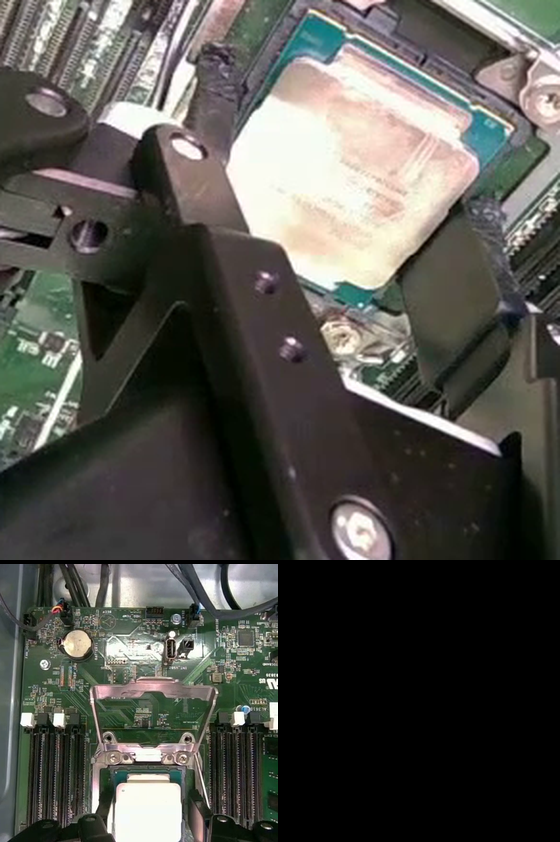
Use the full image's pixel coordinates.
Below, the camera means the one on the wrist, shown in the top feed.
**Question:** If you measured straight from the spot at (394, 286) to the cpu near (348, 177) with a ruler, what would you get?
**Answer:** The cpu near (348, 177) lies at a distance from the spot at (394, 286) of about 33 mm.

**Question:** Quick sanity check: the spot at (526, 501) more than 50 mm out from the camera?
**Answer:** Yes.

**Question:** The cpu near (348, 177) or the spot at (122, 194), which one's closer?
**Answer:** Between the spot at (122, 194) and the cpu near (348, 177), the one that comes first in depth is the spot at (122, 194).

